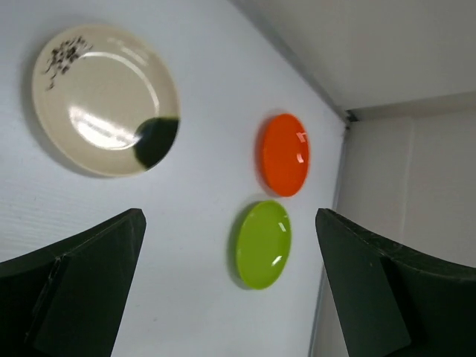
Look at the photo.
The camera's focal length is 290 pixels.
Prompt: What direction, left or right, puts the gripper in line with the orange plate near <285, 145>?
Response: My answer: right.

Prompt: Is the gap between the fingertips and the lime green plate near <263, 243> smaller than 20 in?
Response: yes

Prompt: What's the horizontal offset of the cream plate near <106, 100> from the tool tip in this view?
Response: Just about 13.5 cm left.

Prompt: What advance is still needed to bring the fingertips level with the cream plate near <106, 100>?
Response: Roughly 18.1 cm ahead of the tips.

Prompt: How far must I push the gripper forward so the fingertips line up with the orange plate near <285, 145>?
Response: Estimated 32.2 cm.

